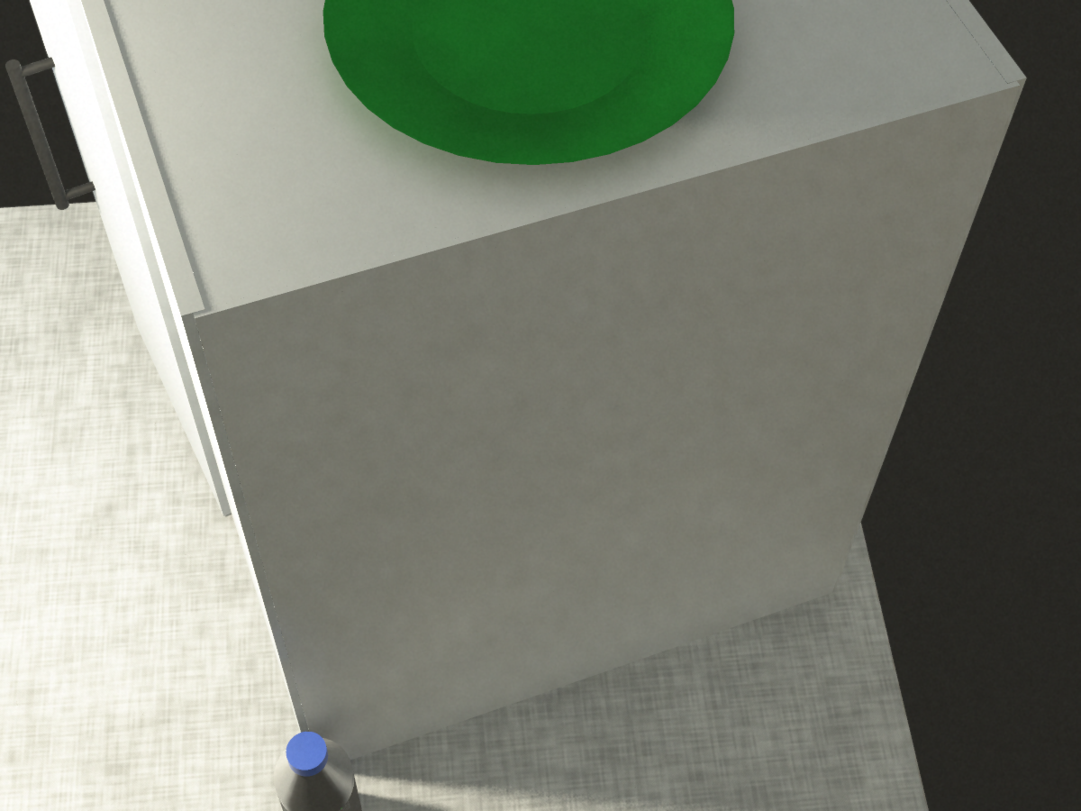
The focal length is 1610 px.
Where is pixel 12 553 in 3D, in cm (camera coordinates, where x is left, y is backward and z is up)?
(47.9, -145.6, -13.4)

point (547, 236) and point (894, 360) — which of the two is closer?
point (547, 236)

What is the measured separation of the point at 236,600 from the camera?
1434 millimetres

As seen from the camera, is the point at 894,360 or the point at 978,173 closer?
the point at 978,173

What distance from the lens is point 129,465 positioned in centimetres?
150.9

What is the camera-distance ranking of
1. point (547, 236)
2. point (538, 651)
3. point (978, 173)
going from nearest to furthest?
point (547, 236)
point (978, 173)
point (538, 651)

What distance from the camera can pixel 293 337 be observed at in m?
0.856

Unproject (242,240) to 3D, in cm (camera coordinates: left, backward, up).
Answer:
(15.6, -84.2, 8.7)

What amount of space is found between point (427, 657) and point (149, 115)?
0.518 meters

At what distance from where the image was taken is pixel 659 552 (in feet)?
4.083

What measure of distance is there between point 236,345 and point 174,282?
4.6 cm

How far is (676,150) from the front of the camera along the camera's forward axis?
0.881 meters

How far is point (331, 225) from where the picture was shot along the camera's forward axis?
2.784 ft

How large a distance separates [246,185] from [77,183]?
6.836 ft

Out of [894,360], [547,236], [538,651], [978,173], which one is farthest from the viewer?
[538,651]

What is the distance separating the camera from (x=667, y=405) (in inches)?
41.86

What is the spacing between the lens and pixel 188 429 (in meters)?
1.459

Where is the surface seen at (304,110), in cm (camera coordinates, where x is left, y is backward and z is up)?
(13.2, -89.4, 16.4)

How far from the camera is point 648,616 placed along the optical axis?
4.390 ft

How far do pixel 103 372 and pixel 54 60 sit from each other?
15.98 inches

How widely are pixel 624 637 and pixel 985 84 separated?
0.610m

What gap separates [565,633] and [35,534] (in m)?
0.513

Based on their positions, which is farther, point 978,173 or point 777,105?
point 978,173
